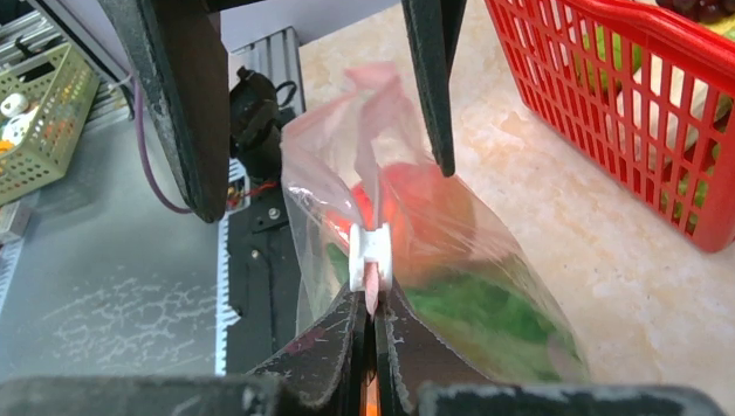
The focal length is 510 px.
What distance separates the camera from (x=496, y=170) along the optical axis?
53.9cm

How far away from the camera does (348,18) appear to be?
0.846 m

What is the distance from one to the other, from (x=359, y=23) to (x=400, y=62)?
0.455 feet

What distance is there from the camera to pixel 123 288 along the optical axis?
64.0 centimetres

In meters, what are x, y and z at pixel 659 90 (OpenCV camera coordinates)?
(0.194, -0.078, 0.328)

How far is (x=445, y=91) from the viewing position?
10.5 cm

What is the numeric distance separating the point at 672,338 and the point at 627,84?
203mm

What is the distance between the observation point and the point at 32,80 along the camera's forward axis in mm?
977

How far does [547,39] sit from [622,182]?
0.512ft

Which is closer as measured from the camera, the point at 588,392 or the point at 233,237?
the point at 588,392

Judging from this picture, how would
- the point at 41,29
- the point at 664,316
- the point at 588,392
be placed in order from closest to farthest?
the point at 588,392 < the point at 664,316 < the point at 41,29

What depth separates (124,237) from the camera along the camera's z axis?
2.283 feet

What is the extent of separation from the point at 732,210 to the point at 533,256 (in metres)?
0.169

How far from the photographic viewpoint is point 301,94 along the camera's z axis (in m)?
0.735

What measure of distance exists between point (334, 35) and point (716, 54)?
0.639 metres

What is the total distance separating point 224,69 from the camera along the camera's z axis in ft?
0.495

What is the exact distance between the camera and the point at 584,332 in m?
0.413

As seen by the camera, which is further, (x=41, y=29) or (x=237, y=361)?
(x=41, y=29)

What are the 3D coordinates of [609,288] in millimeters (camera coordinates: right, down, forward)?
(208, 69, 426)

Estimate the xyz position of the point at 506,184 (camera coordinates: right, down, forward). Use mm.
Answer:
(145, -25, 525)

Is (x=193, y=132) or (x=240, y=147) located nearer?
(x=193, y=132)

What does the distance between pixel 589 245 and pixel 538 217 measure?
5.5 cm

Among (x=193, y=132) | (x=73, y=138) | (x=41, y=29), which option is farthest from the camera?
(x=41, y=29)
